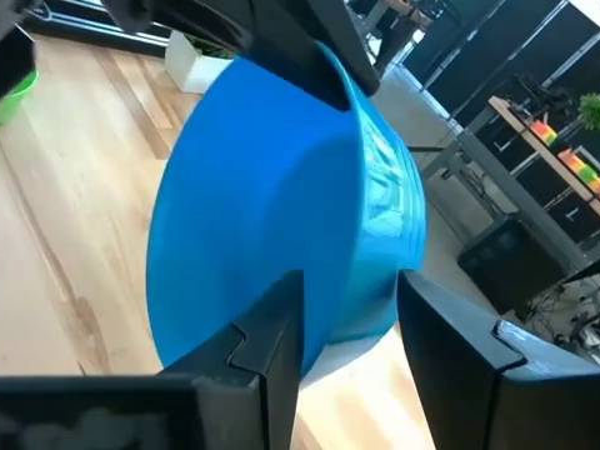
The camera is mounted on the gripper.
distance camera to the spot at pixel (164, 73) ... 59.2 centimetres.
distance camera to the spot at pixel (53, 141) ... 40.5 centimetres.
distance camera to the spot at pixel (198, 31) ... 13.2 centimetres.
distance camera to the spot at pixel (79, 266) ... 34.1 centimetres.
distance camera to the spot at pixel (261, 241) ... 17.0 centimetres.
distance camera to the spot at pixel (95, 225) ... 37.3 centimetres.
